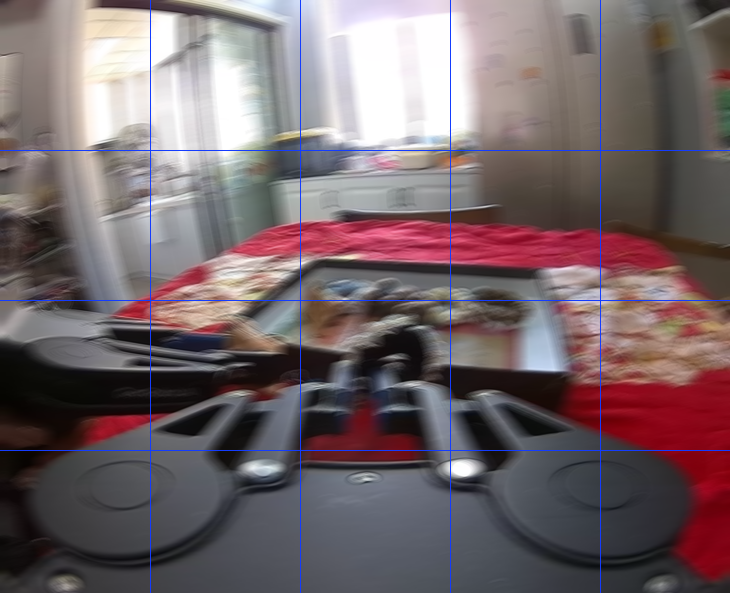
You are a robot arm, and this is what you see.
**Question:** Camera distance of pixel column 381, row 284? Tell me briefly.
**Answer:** Around 0.394m.

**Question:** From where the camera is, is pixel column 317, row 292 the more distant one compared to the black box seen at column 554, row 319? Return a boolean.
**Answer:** True

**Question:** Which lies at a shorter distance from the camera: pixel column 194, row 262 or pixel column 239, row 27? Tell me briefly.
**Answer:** Pixel column 239, row 27 is closer to the camera.

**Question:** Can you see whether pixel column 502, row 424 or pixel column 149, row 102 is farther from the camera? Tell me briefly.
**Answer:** The more distant is pixel column 149, row 102.

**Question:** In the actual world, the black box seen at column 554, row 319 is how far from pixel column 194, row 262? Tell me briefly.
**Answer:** That's roughly 2.854m.

